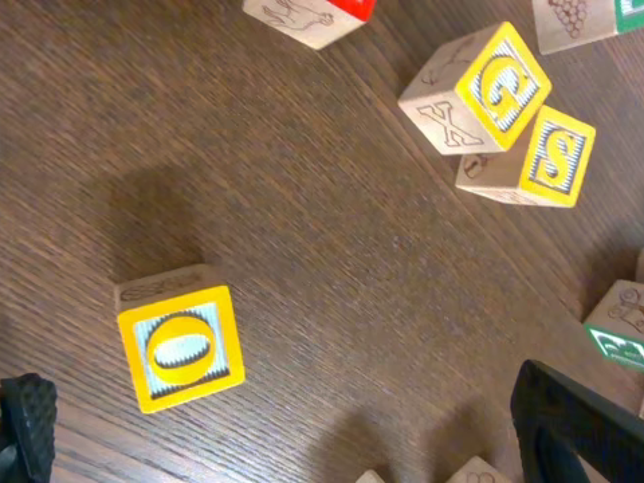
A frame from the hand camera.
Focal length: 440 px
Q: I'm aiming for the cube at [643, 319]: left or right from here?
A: right
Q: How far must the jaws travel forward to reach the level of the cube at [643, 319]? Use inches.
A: 3.6
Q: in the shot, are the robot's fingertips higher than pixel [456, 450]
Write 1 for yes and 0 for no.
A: 1
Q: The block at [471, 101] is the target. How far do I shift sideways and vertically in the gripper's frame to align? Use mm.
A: right 66 and up 52
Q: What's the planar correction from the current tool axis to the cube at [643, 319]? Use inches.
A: right 6.8 and down 1.9
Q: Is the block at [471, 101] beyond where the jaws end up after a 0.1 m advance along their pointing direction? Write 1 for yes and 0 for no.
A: 0
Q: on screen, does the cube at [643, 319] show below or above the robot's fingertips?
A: above
